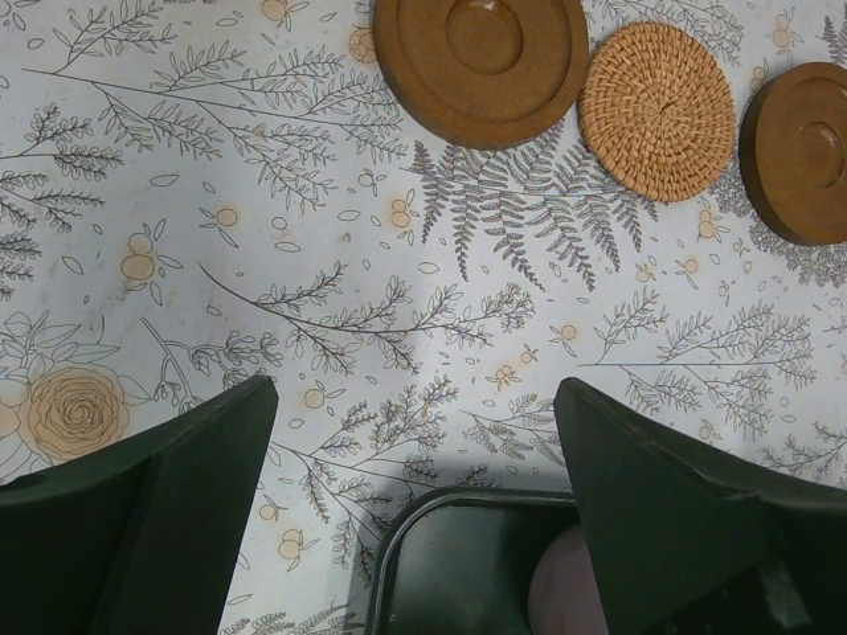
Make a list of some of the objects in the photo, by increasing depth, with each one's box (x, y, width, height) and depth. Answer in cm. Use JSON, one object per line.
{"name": "pink round object", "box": [529, 525, 80, 110], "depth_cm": 22.9}
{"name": "round brown wooden coaster", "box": [375, 0, 213, 149], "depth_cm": 24.8}
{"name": "dark green tray", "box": [365, 487, 213, 148], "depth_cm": 25.3}
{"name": "round woven rattan coaster", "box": [578, 22, 158, 180], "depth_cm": 27.8}
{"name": "round brown wooden coaster", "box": [740, 62, 107, 183], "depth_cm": 30.2}

